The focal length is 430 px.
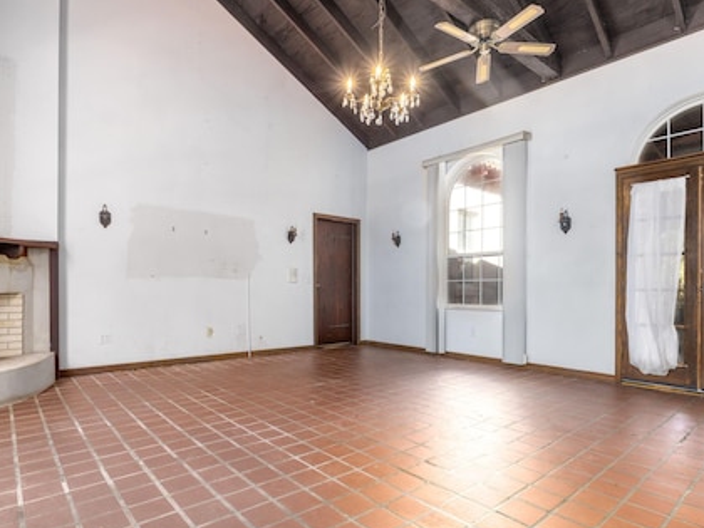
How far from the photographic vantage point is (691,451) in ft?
8.93

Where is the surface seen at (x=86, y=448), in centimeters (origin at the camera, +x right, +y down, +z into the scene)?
(-174, 121, 272)

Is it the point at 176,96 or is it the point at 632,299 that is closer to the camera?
the point at 632,299

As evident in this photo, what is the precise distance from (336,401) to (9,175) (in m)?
4.16

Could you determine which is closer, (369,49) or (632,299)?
(632,299)

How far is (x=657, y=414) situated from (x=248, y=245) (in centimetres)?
520

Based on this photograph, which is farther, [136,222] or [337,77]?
[337,77]

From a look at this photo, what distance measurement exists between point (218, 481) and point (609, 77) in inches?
218

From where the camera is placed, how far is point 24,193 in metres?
4.65

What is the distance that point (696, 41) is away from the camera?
4.38 m

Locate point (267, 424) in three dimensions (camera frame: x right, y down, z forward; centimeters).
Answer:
(-65, 124, 322)

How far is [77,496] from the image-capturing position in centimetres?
209

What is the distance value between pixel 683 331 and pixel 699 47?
277cm

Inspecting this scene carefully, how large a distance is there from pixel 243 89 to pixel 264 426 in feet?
16.7

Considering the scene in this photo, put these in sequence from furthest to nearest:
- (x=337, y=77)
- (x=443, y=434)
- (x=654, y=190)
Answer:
1. (x=337, y=77)
2. (x=654, y=190)
3. (x=443, y=434)

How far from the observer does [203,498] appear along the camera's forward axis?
81.9 inches

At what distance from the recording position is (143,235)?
5467mm

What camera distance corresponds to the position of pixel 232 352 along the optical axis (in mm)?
6115

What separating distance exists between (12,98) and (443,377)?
18.4ft

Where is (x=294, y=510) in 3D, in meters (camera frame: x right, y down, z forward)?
(-0.28, 1.18, 1.97)

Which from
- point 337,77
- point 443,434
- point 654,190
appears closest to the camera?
point 443,434

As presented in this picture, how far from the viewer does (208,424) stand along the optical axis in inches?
127

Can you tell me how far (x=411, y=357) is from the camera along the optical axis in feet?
20.9
